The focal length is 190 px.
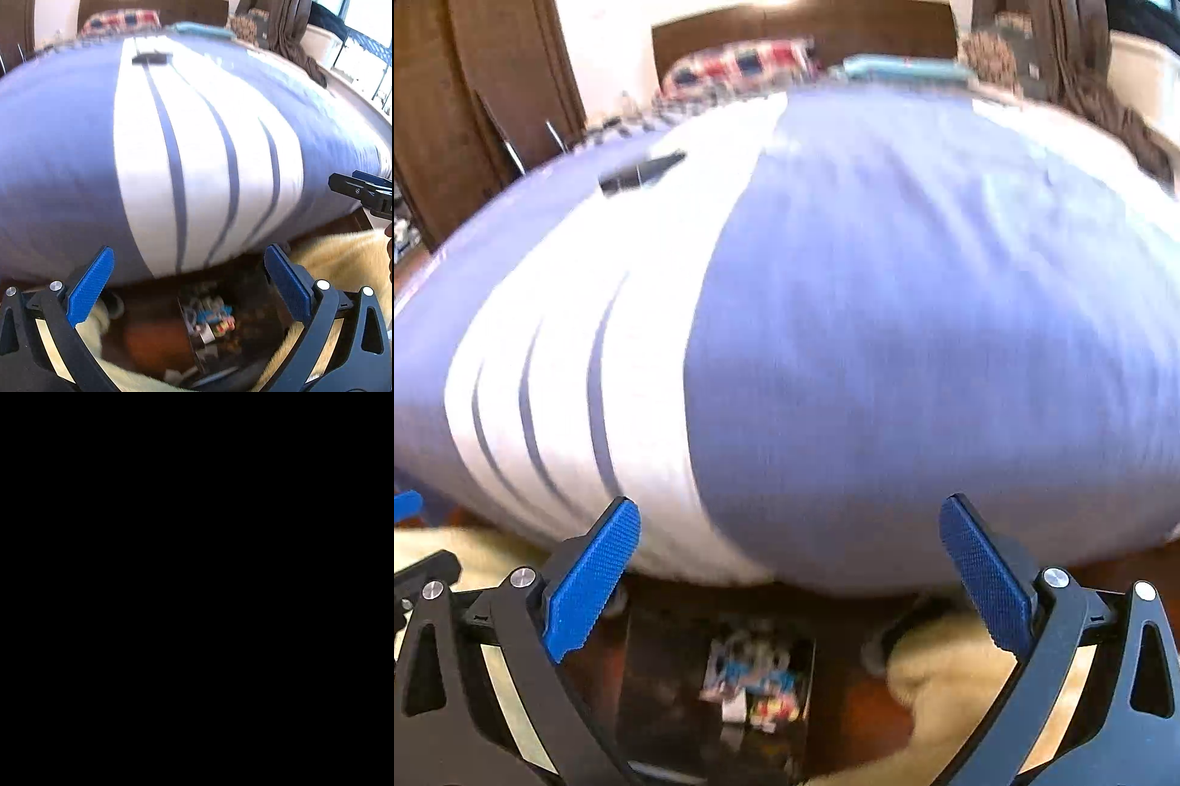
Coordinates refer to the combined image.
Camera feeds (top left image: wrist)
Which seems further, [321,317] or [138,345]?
[138,345]

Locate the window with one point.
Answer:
(377, 57)

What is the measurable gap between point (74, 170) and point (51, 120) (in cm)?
8.5

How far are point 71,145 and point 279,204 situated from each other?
0.224 meters

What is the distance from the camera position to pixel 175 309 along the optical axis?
46.0 cm

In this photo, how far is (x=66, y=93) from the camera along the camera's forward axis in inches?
7.15

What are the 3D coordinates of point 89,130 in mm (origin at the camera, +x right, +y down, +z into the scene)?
(-94, -58, 140)

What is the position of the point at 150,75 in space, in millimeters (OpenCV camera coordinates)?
(-67, -182, 233)

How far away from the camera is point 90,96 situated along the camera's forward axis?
0.573ft

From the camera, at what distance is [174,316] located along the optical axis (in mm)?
449

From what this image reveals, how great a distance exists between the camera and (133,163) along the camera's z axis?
0.138 meters

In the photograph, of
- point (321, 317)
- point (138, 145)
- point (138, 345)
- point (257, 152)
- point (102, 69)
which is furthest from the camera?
point (138, 345)

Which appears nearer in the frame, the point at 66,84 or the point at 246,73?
the point at 66,84

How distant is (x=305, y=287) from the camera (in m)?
0.063

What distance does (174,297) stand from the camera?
18.97 inches

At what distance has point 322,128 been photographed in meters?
0.227

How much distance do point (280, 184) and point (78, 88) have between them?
29.3 centimetres

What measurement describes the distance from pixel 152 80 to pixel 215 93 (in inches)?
3.64

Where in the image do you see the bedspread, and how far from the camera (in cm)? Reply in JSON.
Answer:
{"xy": [160, 145], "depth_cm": 14.6}
